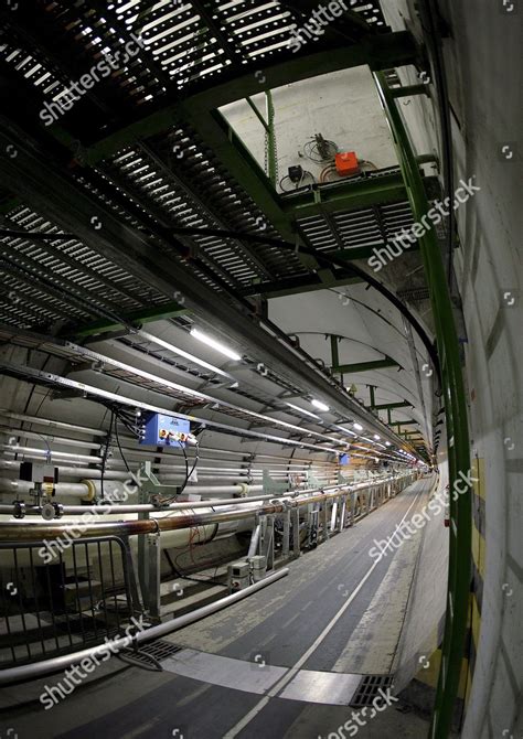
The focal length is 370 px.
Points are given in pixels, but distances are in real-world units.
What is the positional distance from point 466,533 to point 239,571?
3.40 meters

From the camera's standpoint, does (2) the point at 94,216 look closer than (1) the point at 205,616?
Yes

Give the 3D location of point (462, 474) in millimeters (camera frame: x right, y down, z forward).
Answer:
(438, 229, 796)

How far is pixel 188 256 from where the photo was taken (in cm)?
223

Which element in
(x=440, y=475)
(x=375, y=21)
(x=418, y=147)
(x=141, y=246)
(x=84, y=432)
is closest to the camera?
(x=375, y=21)

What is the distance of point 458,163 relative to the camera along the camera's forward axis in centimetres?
119

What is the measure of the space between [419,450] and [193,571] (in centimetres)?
2345

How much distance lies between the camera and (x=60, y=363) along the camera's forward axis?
4398mm

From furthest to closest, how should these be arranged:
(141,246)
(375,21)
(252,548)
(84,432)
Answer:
(84,432)
(252,548)
(141,246)
(375,21)

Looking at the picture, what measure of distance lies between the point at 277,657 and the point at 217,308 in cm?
232

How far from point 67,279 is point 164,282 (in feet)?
3.90

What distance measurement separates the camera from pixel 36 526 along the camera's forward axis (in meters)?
2.21

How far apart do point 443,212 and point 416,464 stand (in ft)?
125

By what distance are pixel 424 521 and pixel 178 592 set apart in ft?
15.3

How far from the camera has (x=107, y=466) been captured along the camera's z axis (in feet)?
17.8

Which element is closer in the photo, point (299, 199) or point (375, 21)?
point (375, 21)

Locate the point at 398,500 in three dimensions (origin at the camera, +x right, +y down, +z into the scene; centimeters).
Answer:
(558, 531, 1487)

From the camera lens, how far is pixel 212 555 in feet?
24.5

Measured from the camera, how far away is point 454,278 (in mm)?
1966

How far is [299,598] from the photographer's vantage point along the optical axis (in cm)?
343

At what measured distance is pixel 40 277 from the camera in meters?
2.89

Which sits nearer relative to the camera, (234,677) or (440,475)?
(234,677)

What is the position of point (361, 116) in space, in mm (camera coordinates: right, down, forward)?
(853, -2162, 3123)
